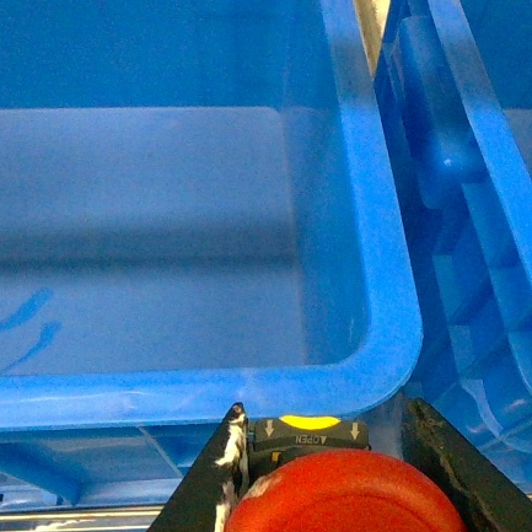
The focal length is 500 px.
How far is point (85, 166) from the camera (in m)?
0.390
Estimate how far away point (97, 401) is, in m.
0.141
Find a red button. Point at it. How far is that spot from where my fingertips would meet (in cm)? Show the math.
Where the fingertips would meet: pixel (326, 422), depth ≈ 10.0 cm
Red button: pixel (342, 519), depth ≈ 6.5 cm
Forward = object depth - fingertip depth = 6.5 - 10.0 = -3.5 cm
Right of the fingertips ≈ -0.1 cm
Down from the fingertips ≈ 0.5 cm
Distance = √(forward² + right² + down²) = √((-3.5)² + (-0.1)² + 0.5²) = 3.5 cm
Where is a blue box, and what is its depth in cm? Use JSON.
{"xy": [143, 232], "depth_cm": 36.3}
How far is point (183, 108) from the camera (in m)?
0.417
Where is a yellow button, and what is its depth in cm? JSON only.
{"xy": [301, 423], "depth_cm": 9.4}
